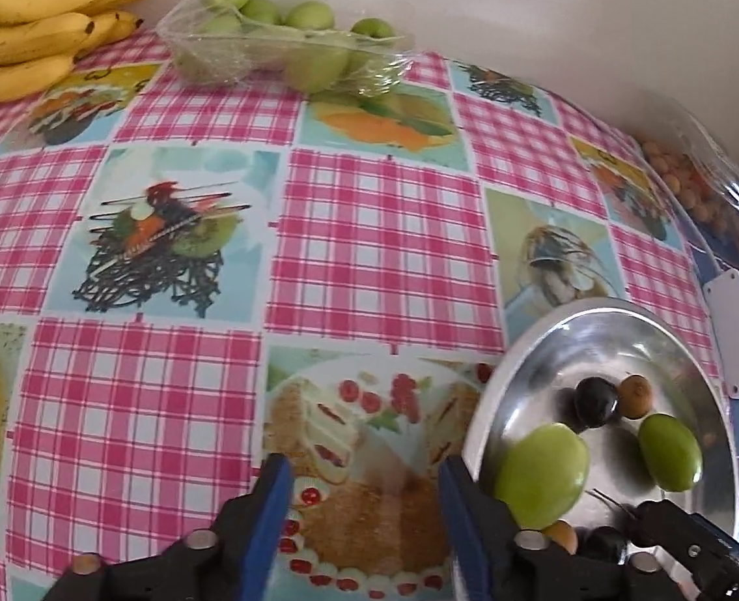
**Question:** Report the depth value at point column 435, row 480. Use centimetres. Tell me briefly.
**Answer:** Depth: 16.5 cm.

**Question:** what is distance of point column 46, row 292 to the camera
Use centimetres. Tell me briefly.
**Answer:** 16.1 cm.

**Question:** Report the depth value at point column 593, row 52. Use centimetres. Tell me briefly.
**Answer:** Maybe 33.3 cm.

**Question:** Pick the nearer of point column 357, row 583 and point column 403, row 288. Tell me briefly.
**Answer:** Point column 357, row 583 is in front.

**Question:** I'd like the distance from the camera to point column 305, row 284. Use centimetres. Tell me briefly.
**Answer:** Looks like 19.6 cm.

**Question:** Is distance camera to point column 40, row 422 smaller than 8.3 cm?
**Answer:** No

